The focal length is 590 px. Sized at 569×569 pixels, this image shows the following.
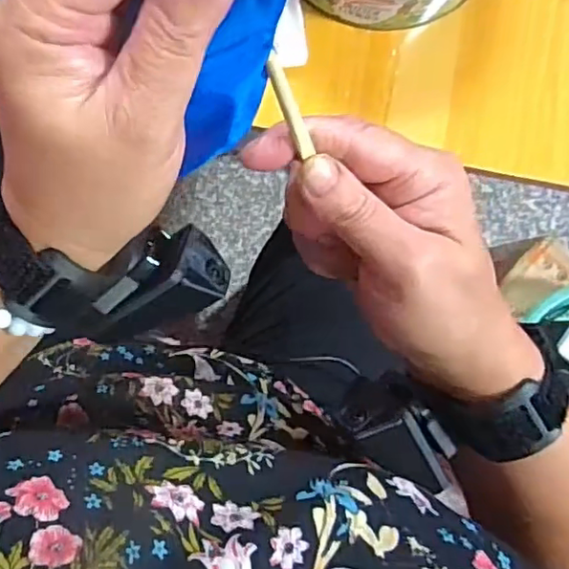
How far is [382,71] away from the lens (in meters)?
0.478

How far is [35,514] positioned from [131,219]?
0.108 meters

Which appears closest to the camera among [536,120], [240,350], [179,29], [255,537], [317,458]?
[179,29]

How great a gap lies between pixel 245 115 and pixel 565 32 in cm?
41.2

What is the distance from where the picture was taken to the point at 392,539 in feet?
0.799

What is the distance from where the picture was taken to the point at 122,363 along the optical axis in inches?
15.90

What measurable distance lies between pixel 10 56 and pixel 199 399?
0.745ft

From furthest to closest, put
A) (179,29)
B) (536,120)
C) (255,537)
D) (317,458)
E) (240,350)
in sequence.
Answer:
(240,350) → (536,120) → (317,458) → (255,537) → (179,29)

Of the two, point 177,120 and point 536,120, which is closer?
point 177,120

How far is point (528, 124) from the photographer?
1.634ft

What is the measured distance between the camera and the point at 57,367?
39.3 centimetres

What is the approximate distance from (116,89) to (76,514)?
145mm

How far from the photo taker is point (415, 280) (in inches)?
9.26

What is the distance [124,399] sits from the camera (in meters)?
0.318

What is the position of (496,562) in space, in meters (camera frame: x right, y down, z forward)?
(0.080, 0.110, 0.262)

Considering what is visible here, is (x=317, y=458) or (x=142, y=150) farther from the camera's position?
(x=317, y=458)

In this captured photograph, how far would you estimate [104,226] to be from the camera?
189 mm

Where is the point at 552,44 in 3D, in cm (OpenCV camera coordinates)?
(20.1, -19.0, 50.8)

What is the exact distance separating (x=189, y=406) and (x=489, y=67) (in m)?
0.358

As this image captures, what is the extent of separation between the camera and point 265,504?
0.786ft

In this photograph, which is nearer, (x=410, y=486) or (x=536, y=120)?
(x=410, y=486)

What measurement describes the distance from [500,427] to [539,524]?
0.064m

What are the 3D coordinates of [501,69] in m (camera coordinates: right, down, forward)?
(0.162, -0.170, 0.498)
